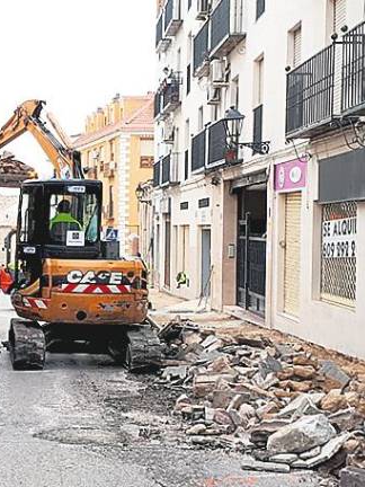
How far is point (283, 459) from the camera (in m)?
8.008
